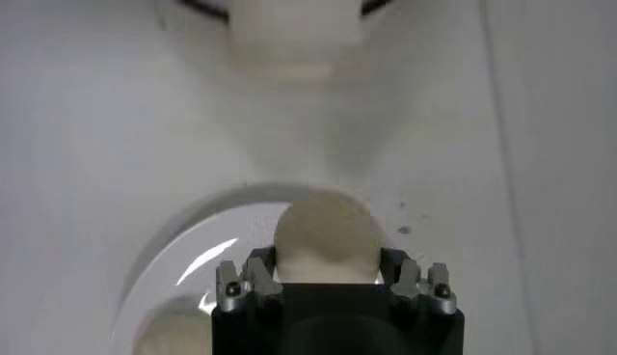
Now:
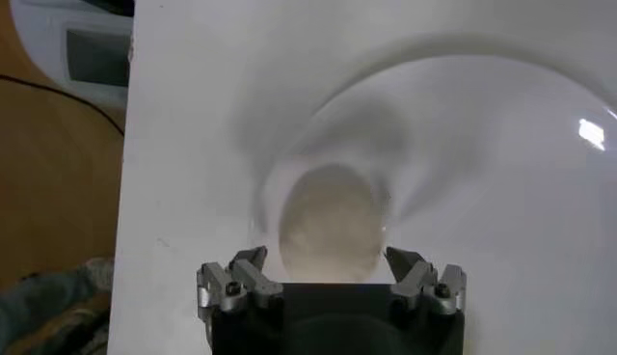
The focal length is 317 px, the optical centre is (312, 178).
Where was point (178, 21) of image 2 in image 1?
[31, 212]
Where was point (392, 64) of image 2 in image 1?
[204, 212]
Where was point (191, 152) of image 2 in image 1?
[51, 314]
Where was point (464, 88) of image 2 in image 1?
[251, 222]
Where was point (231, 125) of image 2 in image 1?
[86, 283]
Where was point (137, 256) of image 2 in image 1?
out of view
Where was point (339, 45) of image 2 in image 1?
[164, 207]
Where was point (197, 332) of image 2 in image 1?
out of view
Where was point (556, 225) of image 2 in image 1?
hidden
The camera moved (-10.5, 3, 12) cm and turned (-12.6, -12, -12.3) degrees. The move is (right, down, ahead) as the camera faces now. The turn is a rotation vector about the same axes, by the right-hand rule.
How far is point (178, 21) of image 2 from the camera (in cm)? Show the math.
In image 1: (31, 212)
Lens distortion: small
Corrected for the turn = (31, 212) rotated by (12.6, 12, 12.3) degrees = (134, 96)
Disparity in y = 96 - 21 = 75 px
Pixels from centre = 96 - 178 = -82 px
Depth = (focal length * move down - pixels from centre * move ahead) / disparity = (317 * 3 - (-82) * 12) / 75 = (951 - (-984)) / 75 = 1935 / 75 = 25.8 cm
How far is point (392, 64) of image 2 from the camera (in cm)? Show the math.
In image 1: (204, 212)
Lens distortion: small
Corrected for the turn = (204, 212) rotated by (12.6, 12, 12.3) degrees = (276, 126)
Disparity in x = 276 - 392 = -116 px
Pixels from centre = 276 - 312 = -36 px
Depth = (focal length * move right - pixels from centre * move ahead) / disparity = (317 * (-10.5) - (-36) * 12) / (-116) = (-3328.5 - (-432)) / (-116) = -2896.5 / (-116) = 25.0 cm
